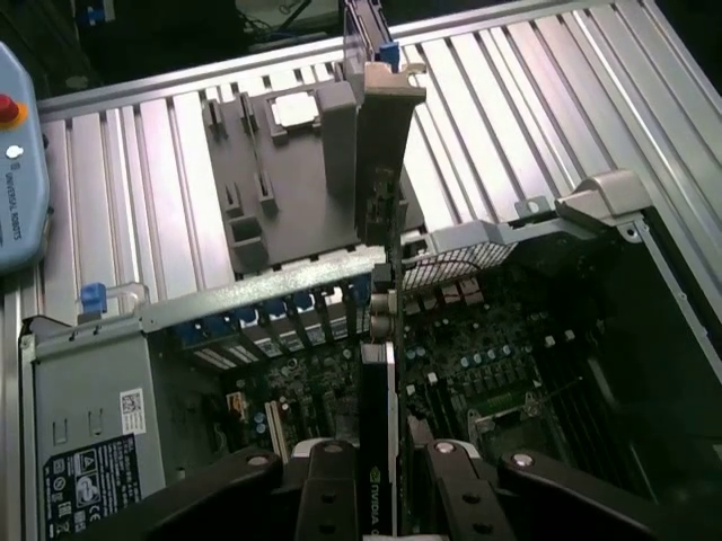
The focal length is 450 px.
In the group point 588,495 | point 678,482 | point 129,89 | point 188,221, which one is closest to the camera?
point 588,495

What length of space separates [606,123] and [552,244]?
0.971 feet

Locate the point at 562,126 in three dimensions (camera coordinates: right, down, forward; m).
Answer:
(0.243, -0.179, 0.530)

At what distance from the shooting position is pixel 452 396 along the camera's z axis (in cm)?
39.9

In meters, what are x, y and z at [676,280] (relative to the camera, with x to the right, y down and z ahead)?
(0.203, 0.003, 0.282)

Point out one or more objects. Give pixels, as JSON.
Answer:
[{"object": "red button", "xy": [9, 109]}]

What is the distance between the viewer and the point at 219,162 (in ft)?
1.63

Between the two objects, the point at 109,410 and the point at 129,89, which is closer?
the point at 109,410

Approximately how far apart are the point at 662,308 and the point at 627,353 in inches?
2.89

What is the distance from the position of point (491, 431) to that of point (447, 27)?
504mm

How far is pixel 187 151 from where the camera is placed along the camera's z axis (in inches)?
20.12

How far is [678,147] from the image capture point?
0.52 m

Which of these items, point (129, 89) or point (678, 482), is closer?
point (678, 482)

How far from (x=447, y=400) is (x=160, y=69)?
128.4 cm

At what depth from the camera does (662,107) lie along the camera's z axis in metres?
0.55

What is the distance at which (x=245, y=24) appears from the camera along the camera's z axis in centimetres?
141.9

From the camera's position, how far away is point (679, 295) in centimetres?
27.6

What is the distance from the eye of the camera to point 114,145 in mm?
515
